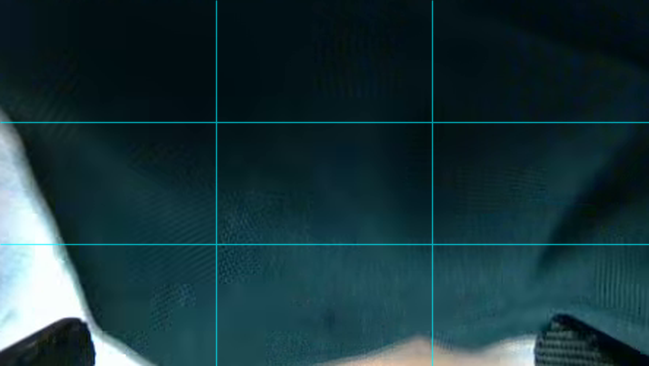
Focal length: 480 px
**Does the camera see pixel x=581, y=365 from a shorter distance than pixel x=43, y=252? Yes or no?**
Yes.

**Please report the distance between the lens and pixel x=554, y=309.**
It's 4.4 inches away.

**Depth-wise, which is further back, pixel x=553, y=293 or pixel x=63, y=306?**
Pixel x=63, y=306 is further away.

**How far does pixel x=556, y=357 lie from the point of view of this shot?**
The camera is 3.6 inches from pixel x=556, y=357.

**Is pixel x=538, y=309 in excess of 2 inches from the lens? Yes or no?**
Yes.

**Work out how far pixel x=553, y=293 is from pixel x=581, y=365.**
I get 1.1 inches.

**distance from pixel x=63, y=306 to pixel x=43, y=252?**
Roughly 0.9 inches.

